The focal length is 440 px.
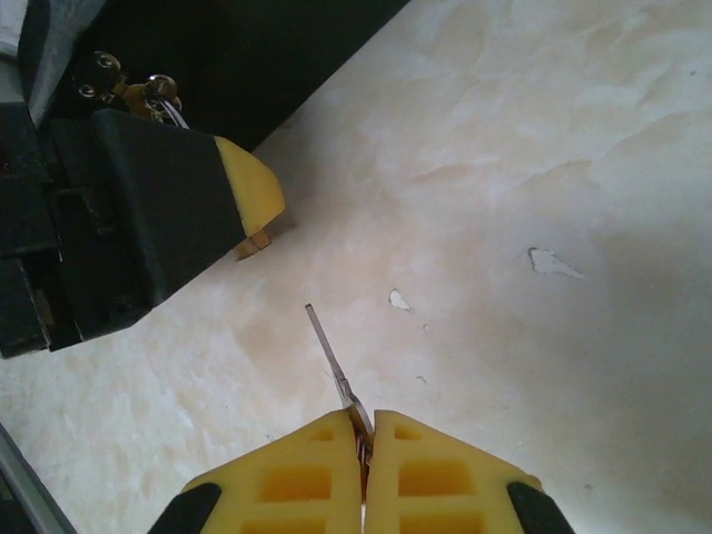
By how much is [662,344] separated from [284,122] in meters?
0.18

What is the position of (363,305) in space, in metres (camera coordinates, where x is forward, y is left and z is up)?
(0.167, -0.003, -0.013)

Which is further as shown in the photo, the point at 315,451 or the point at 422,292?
the point at 422,292

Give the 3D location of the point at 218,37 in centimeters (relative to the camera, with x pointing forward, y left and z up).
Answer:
(15.4, 4.9, 8.3)

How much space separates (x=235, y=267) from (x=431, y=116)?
121 millimetres

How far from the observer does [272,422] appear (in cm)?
18.8

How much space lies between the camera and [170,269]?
12.4 centimetres

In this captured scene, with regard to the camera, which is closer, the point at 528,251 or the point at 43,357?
the point at 528,251

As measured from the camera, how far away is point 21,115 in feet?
0.38

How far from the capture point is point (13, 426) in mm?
396

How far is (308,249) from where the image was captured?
0.621ft

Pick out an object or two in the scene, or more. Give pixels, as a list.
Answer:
- padlock (256,241)
- key (329,354)

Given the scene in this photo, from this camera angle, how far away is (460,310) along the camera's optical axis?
14.2cm

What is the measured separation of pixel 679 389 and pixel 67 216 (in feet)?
0.52

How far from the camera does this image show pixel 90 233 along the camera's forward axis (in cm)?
11.7

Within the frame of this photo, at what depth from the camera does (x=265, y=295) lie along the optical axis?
0.20 metres

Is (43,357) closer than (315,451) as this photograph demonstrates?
No

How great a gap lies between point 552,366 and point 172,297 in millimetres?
209
